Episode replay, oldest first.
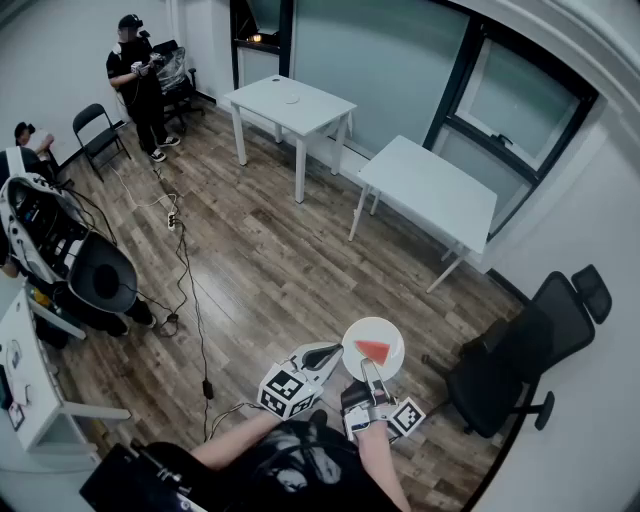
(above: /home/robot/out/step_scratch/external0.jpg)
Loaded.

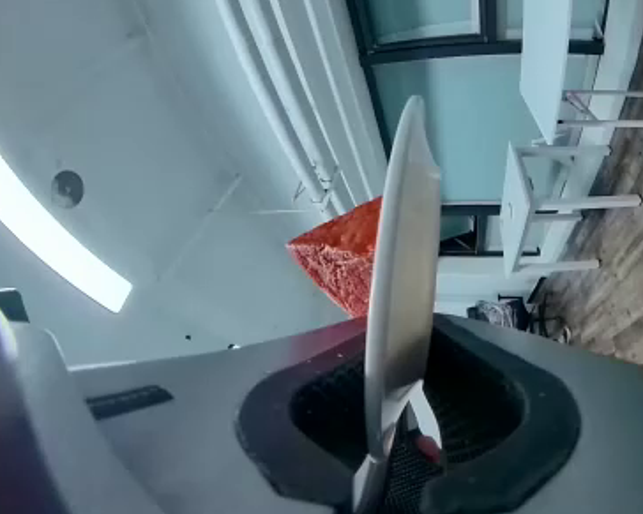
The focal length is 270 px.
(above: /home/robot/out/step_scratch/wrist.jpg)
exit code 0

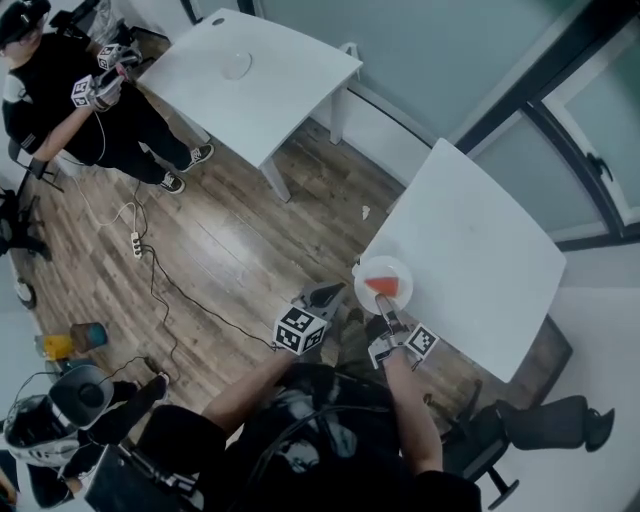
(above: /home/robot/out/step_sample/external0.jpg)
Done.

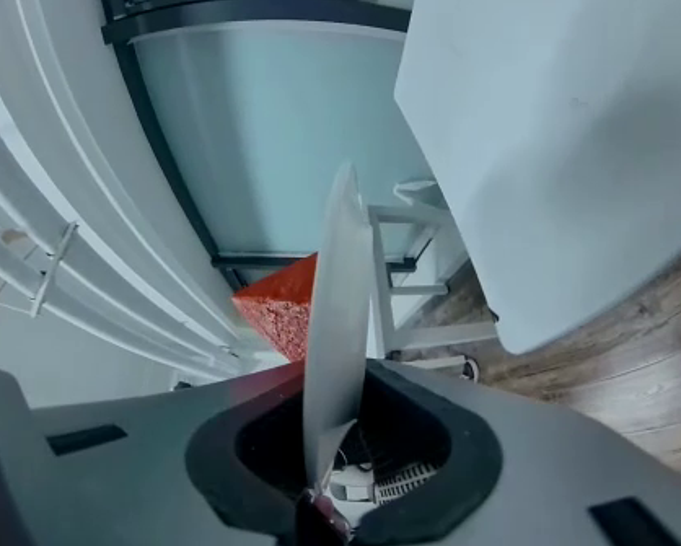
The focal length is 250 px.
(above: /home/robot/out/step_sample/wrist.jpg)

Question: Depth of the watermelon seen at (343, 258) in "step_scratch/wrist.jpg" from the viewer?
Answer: 0.12 meters

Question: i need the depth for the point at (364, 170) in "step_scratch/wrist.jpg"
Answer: 2.06 meters

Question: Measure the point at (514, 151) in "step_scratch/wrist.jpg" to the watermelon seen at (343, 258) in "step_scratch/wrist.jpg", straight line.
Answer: 1.74 meters

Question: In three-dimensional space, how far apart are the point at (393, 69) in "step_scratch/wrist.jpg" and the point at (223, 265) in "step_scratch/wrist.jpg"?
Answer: 2.32 meters

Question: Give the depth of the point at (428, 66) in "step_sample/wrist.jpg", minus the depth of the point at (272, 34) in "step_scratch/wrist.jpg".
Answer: -0.76 meters

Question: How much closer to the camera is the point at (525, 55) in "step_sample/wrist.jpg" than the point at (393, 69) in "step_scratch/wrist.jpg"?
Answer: 1.38 meters

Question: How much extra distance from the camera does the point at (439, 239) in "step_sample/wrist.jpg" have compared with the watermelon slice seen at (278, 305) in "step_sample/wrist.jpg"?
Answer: 1.48 meters

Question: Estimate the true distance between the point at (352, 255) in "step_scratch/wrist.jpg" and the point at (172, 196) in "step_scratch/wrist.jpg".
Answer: 2.39 meters

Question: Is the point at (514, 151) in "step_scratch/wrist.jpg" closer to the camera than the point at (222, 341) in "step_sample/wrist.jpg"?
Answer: Yes

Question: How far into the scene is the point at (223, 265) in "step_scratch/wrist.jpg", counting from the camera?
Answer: 2.75 meters

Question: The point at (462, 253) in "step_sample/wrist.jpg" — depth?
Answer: 1.35 meters

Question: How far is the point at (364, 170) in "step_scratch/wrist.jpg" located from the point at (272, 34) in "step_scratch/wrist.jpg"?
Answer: 1.24 meters

